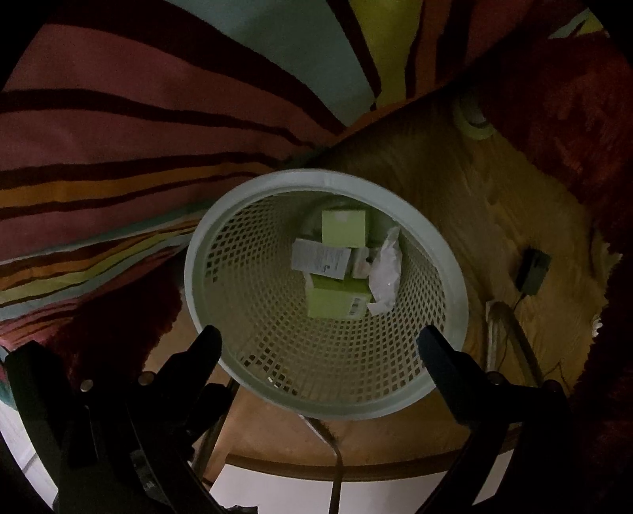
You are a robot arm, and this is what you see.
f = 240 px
Operator: Can you see whether point 476,240 or point 227,136 is farther from the camera?
Robot: point 476,240
Operator: Find the depth of point 423,166.
Robot: 0.313 metres
Operator: If I'm looking through this camera, how far away is point 434,210?
Robot: 0.334 metres
Operator: Point 146,129: more than 0.03 metres from the lens or not? Write 1 for yes and 0 for no.
Robot: 1
Operator: What distance is there between point 397,400 and point 227,136?
Robot: 0.256 metres
Operator: Between point 518,327 and point 397,400, which is further from where the shot was taken?
Robot: point 518,327
Operator: Quick check: how far is point 518,327 from point 434,210?
Robot: 0.218 metres
